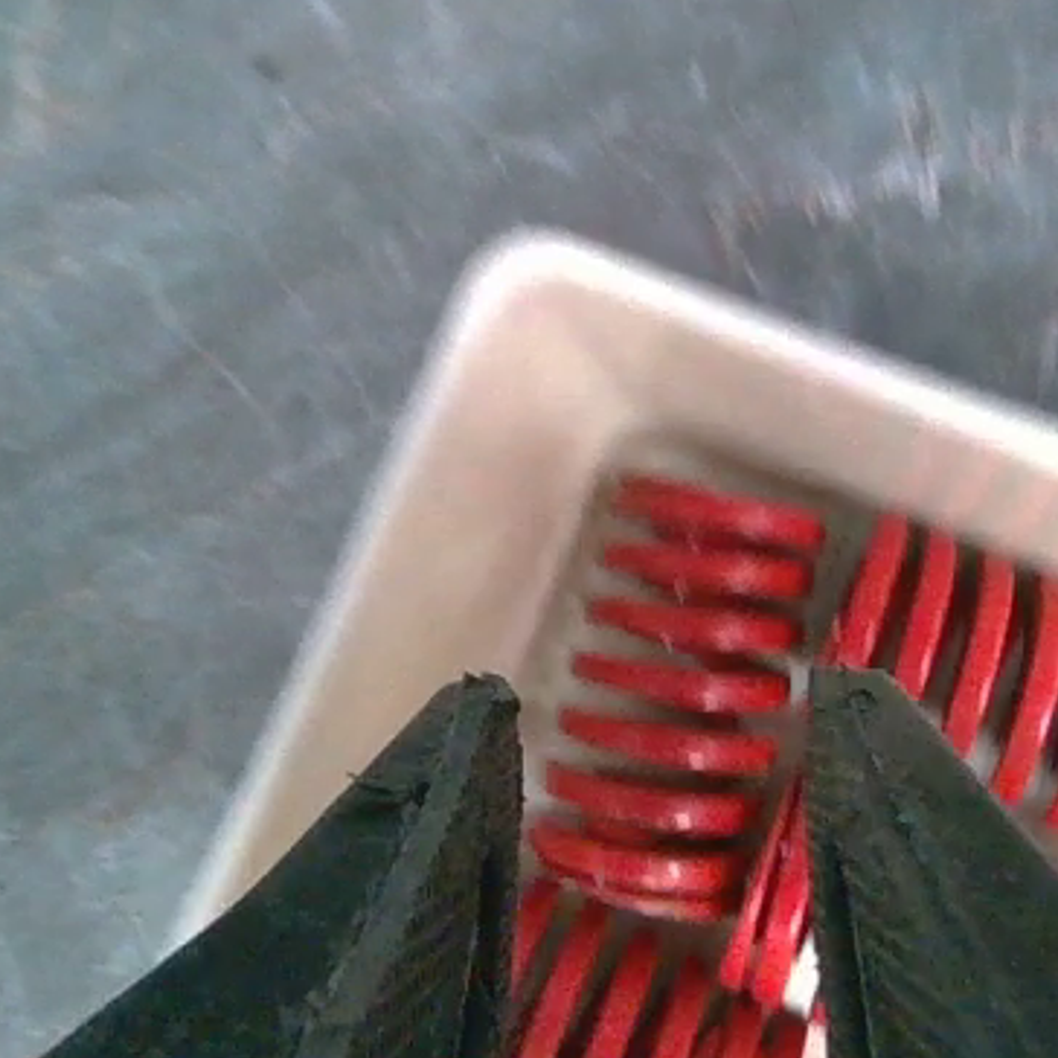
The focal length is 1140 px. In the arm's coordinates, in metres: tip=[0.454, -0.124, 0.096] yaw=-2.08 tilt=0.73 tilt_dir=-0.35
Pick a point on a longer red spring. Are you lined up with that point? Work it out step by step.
Longer red spring: pixel (655, 824)
Where the gripper would land if it went straight down: (738, 758)
Error right in the picture ≈ -0.010 m
Error up in the picture ≈ -0.007 m
Picture right, in the arm's axes = (cos(yaw), sin(yaw)) = (cos(-2.08), sin(-2.08)) = (-0.487, -0.873)
Picture up, in the arm's axes = (-sin(yaw), cos(yaw)) = (0.873, -0.487)
Move = error right × picture right + error up × picture up = -0.010 × (-0.487, -0.873) + (-0.007) × (0.873, -0.487) = (-0.001, 0.012) m
Target = tip + move = (0.454, -0.124) + (-0.001, 0.012) = (0.453, -0.112) m
Distance to move = √((-0.001)² + 0.012²) = 0.012 m
Lined up (within 0.02 m)? 0.012 < 0.02, so yes
